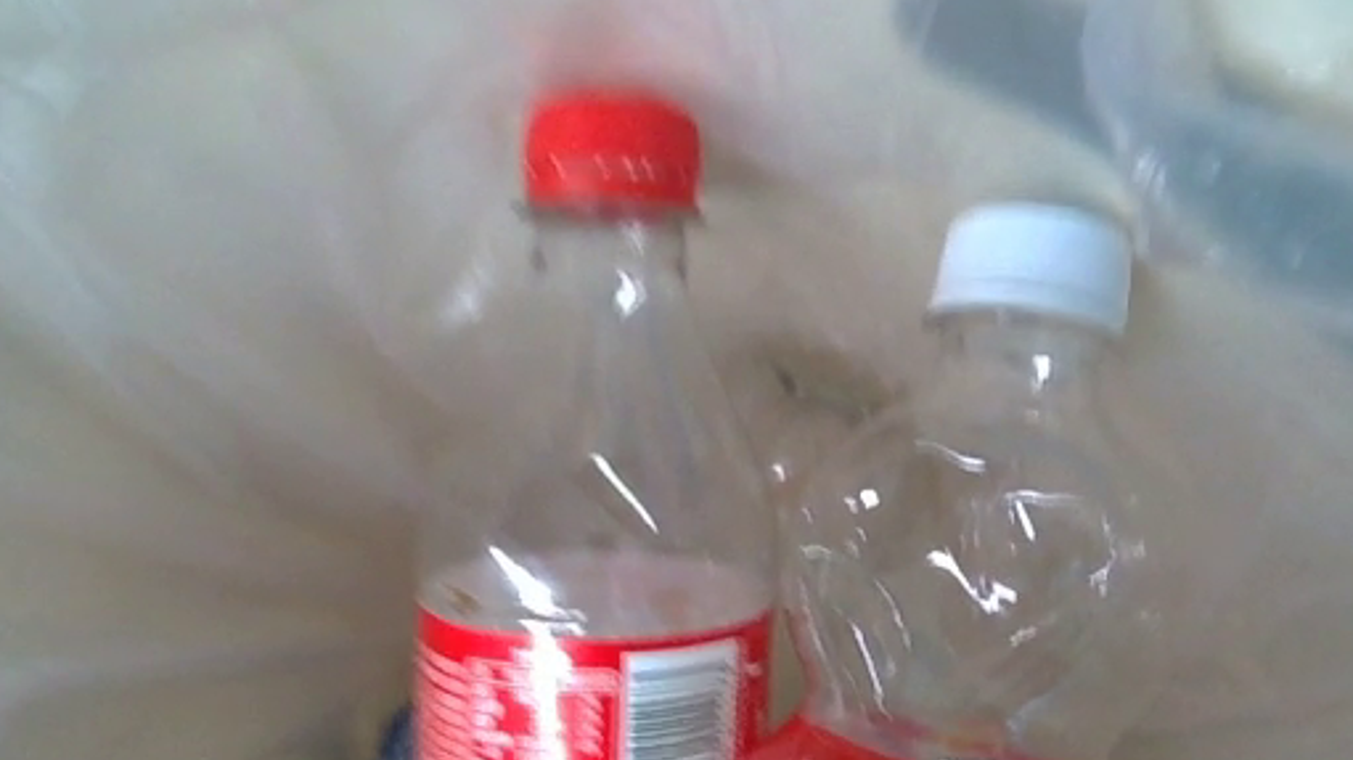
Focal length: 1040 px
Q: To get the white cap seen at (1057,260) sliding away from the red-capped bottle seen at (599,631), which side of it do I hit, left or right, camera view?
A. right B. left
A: B. left
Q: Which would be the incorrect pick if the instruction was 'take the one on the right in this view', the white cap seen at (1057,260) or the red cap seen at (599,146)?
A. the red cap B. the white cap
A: A. the red cap
